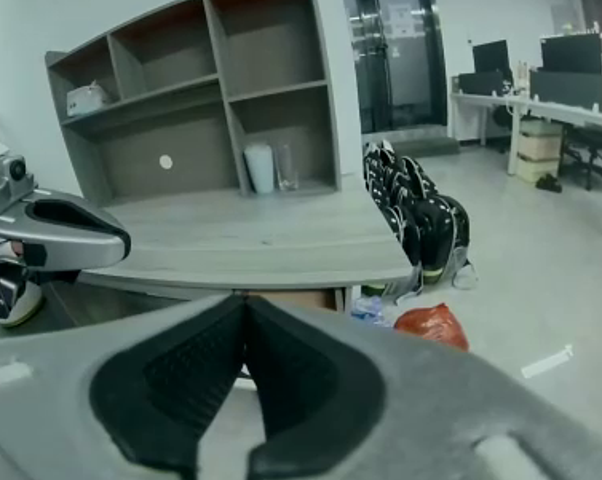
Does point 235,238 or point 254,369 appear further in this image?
point 235,238

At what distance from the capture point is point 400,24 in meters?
2.329

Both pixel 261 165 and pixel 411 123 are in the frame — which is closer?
pixel 261 165

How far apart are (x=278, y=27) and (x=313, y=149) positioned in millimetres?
367

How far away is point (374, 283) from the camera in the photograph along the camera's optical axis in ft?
1.203

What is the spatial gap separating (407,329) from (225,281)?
0.713 meters

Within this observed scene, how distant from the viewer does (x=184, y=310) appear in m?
0.093

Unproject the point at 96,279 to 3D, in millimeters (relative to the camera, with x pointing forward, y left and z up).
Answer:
(421, 432, -114)

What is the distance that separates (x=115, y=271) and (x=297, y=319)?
18.59 inches

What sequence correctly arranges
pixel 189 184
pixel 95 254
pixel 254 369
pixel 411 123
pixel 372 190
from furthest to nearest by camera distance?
1. pixel 411 123
2. pixel 372 190
3. pixel 189 184
4. pixel 95 254
5. pixel 254 369

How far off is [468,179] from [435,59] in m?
1.782

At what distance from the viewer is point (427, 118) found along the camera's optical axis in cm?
303.8

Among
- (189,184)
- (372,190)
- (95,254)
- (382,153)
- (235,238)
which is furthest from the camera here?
(382,153)

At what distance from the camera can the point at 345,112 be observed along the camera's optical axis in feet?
2.080

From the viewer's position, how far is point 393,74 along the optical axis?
106.69 inches

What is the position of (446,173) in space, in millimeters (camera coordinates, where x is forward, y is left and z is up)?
(2455, -1595, 639)

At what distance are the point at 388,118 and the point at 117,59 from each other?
11.047 ft

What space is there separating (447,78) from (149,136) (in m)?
3.694

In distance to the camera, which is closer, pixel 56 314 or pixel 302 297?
pixel 302 297

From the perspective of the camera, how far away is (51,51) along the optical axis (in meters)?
0.364

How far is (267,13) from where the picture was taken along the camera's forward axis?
18.21 inches

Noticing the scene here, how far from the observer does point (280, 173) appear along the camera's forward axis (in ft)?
2.182

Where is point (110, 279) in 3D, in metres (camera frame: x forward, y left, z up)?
(0.402, 0.370, -0.102)
